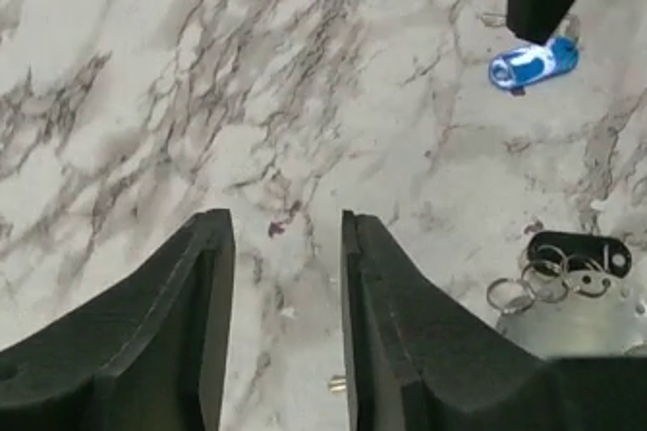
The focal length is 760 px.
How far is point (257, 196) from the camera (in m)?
0.424
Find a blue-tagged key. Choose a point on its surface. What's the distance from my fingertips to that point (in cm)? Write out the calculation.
Where the fingertips would meet: at (286, 229), depth ~ 14.9 cm
Blue-tagged key: at (522, 66), depth ~ 42.0 cm
Ahead = object depth - fingertip depth = 42.0 - 14.9 = 27.1 cm
Right of the fingertips ~ 11.8 cm
Down from the fingertips ~ -5.6 cm
Straight-line distance = sqrt(ahead**2 + right**2 + down**2) = sqrt(27.1**2 + 11.8**2 + (-5.6)**2) = 30.1 cm
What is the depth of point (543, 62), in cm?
41.7
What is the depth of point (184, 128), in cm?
45.4
